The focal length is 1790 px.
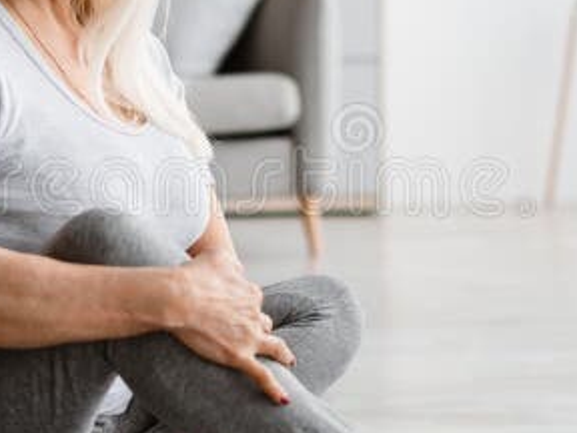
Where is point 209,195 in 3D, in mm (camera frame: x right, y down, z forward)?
(-86, -23, 1950)

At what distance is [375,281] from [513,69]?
84.4 inches

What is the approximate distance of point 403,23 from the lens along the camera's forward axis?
20.1 feet

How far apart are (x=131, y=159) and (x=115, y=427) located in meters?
0.31

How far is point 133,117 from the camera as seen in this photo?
1.88 m

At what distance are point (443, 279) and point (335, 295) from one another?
229 cm

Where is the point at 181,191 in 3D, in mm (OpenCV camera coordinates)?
(-113, -26, 1893)

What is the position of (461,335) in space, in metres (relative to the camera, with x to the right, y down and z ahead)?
(0.33, 0.23, 3.44)

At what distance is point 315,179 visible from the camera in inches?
177

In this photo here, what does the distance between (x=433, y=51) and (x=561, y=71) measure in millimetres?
447

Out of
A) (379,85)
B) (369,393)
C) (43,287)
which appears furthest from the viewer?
(379,85)

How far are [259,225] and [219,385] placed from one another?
12.7ft

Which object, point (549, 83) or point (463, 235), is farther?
point (549, 83)

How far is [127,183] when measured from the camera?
1.83 meters

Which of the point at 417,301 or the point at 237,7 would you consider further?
the point at 237,7

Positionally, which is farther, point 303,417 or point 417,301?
point 417,301

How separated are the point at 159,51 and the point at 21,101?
0.98 ft

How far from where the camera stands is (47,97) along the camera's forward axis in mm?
1756

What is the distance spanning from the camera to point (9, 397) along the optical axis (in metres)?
1.62

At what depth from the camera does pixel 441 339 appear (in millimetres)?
3393

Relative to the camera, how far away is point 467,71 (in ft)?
20.2

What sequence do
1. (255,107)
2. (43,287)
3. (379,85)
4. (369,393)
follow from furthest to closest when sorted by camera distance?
(379,85), (255,107), (369,393), (43,287)

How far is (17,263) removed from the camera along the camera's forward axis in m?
1.58
